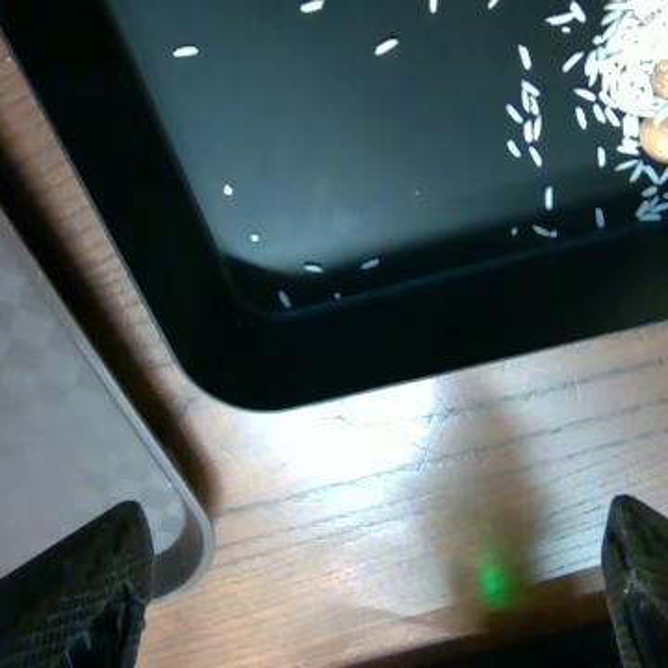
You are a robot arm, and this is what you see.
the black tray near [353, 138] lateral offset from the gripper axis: 0.4 centimeters left
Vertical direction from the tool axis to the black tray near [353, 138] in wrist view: up
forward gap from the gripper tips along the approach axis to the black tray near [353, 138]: 11.3 centimeters
